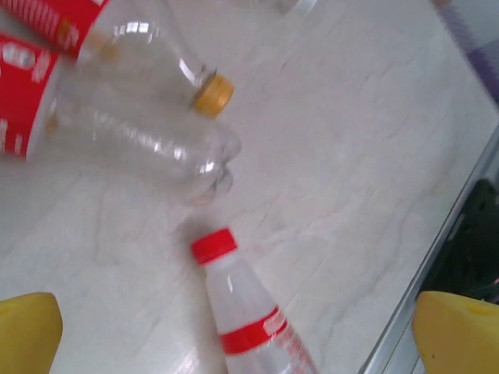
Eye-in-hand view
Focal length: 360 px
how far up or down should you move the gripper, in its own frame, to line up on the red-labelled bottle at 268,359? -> Move the gripper 0.125 metres down.
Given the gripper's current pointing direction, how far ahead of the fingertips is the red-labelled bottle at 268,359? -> It's 0.080 metres.
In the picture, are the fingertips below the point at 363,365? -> No.
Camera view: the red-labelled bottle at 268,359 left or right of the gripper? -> Right, no doubt.
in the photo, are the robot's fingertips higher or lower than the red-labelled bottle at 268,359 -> In the photo, the robot's fingertips appear higher than the red-labelled bottle at 268,359.
